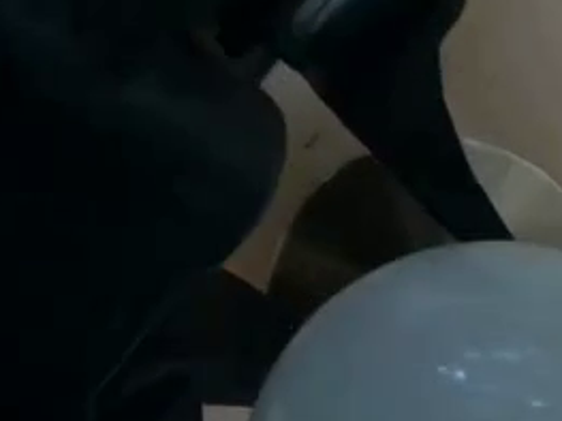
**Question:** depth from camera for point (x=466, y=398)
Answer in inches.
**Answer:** 2.7

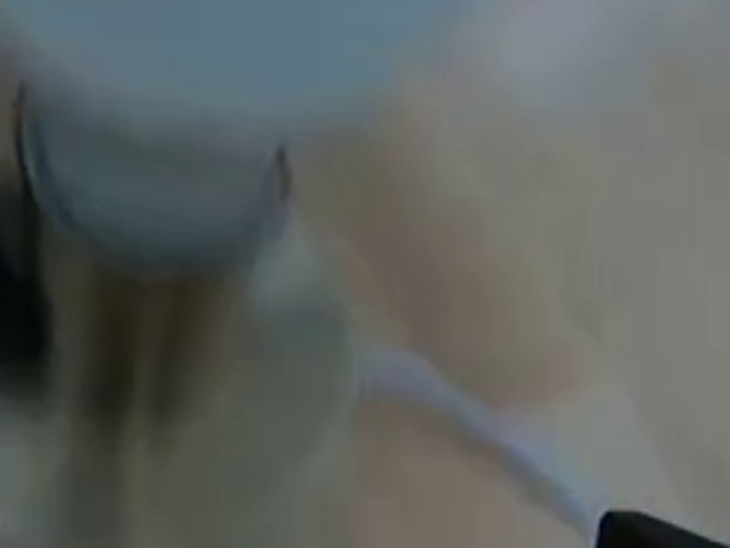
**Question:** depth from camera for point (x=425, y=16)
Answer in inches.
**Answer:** 4.1

